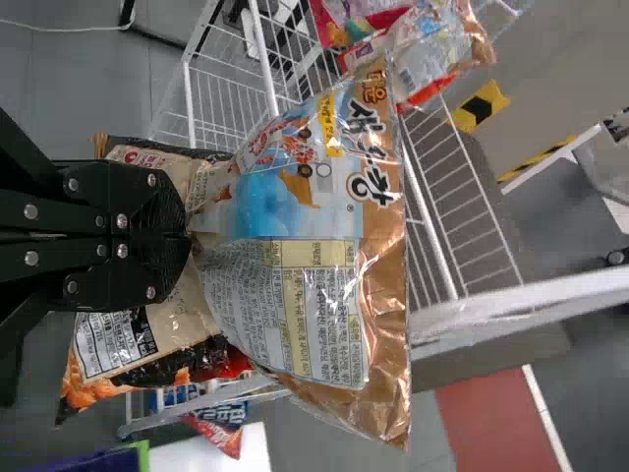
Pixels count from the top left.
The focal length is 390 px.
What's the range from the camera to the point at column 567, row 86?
Approximately 1.64 meters
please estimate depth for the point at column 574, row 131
Approximately 1.92 meters
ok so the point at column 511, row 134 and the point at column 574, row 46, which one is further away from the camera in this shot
The point at column 511, row 134
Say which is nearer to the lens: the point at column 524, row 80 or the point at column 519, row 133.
The point at column 524, row 80
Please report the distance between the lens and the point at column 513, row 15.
Approximately 1.42 meters
